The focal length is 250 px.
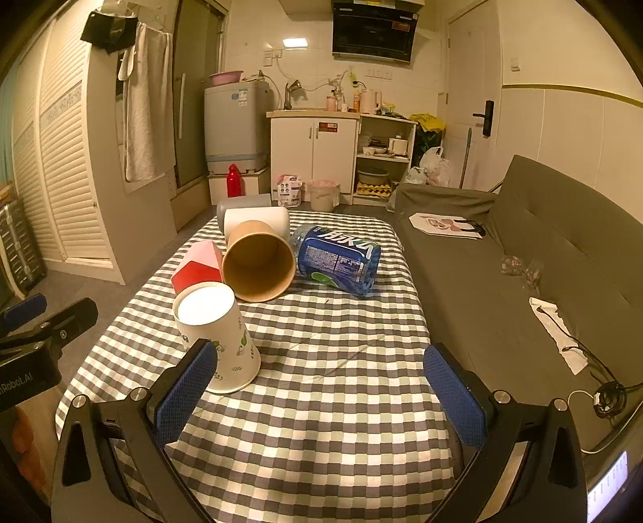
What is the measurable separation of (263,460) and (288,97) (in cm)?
245.0

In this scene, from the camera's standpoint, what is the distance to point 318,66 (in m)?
1.716

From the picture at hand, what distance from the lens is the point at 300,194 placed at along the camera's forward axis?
1.995 m

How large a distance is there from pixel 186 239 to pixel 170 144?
659mm

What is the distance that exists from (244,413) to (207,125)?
213.4 cm

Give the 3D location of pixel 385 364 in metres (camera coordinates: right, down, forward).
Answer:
(0.063, 0.093, 0.225)

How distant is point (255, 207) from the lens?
0.383m

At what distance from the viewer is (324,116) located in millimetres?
1681

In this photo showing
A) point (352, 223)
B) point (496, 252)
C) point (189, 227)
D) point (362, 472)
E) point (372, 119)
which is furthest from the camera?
point (372, 119)

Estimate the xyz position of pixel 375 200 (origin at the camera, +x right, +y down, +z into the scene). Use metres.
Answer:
(0.471, -0.596, 2.054)

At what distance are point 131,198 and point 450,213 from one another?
5.566 ft

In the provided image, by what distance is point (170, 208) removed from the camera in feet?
4.682

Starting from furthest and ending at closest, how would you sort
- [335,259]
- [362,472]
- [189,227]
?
1. [189,227]
2. [335,259]
3. [362,472]

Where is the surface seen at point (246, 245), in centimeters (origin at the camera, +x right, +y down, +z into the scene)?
(-10.3, -3.4, 32.7)

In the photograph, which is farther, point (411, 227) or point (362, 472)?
point (411, 227)

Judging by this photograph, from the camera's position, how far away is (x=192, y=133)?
1551 mm

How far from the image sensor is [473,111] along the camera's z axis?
1257 mm

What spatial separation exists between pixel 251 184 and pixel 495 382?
202.7cm

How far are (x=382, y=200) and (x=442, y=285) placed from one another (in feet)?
5.015

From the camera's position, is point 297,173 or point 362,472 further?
point 297,173

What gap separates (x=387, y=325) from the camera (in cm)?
27.2

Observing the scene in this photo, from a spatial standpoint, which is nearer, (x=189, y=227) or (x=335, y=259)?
(x=335, y=259)

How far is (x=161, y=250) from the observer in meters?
1.361
